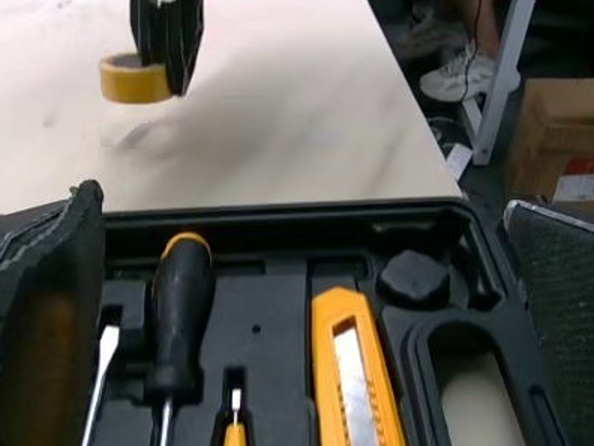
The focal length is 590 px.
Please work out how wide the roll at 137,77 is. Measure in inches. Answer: ~1.4 inches
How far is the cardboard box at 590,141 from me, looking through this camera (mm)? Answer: ~1184 millimetres
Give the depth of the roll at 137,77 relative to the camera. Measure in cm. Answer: ~31.3 centimetres
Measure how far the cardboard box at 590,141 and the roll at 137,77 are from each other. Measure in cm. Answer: ~113.9 centimetres
